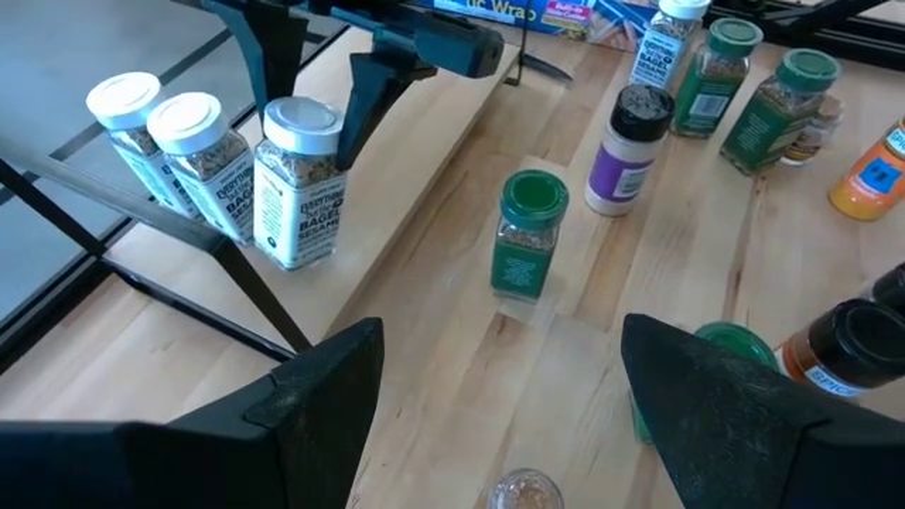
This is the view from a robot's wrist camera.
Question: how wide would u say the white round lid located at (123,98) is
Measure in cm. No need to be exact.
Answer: 4 centimetres

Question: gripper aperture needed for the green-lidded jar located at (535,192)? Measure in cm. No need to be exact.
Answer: 4 centimetres

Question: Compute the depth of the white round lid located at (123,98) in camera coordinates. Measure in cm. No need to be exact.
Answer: 29 centimetres

